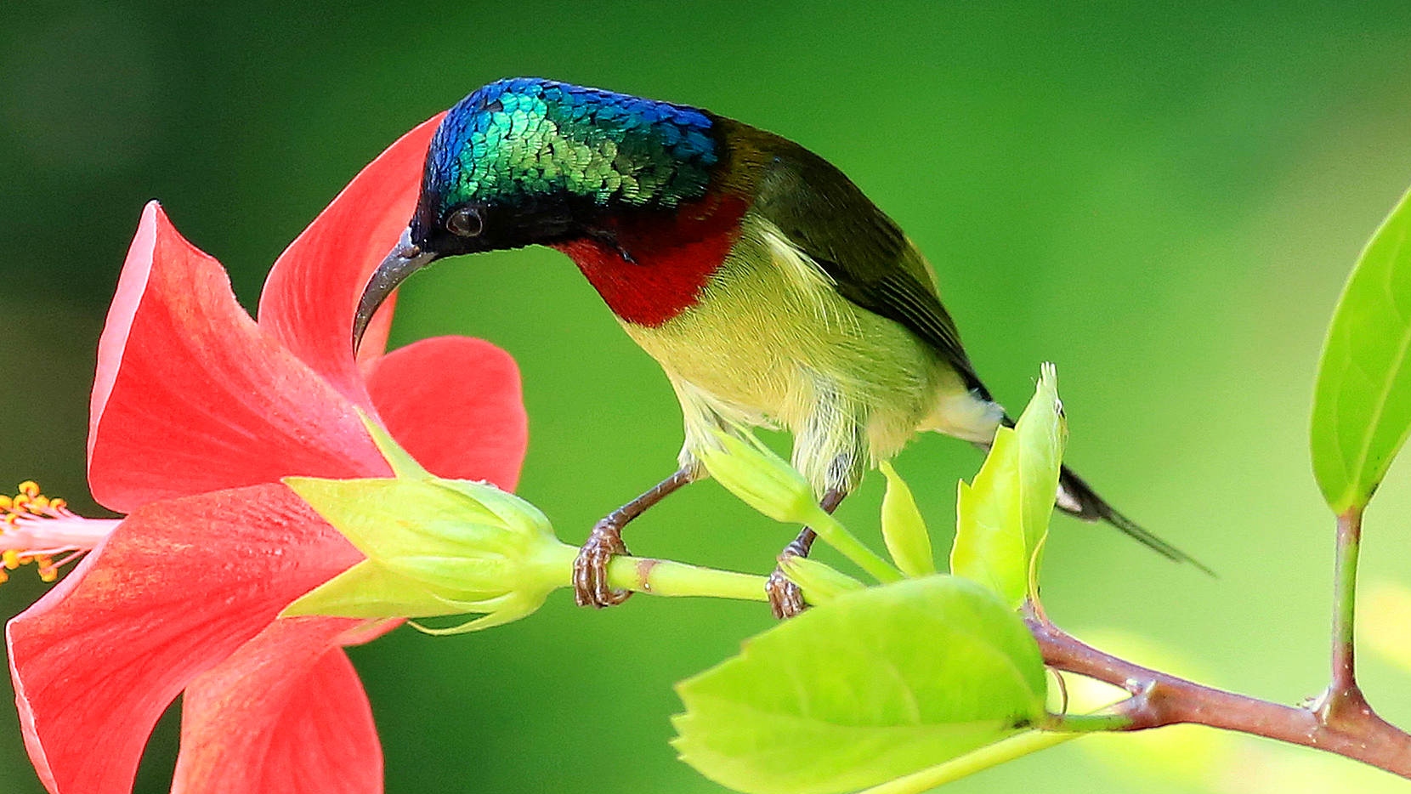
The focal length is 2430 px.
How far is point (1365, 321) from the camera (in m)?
0.203
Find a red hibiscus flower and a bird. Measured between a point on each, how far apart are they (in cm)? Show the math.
Red hibiscus flower: pixel (246, 555), depth ≈ 22.5 cm
Bird: pixel (715, 287), depth ≈ 28.8 cm
Offset across the image ≈ 5.9 cm
Depth offset = 28.8 − 22.5 = 6.3 cm
Total distance = √(offset across the image² + depth offset²) = √(5.9² + 6.3²) = 8.6 cm
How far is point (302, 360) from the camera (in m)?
0.236
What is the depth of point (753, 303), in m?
0.290
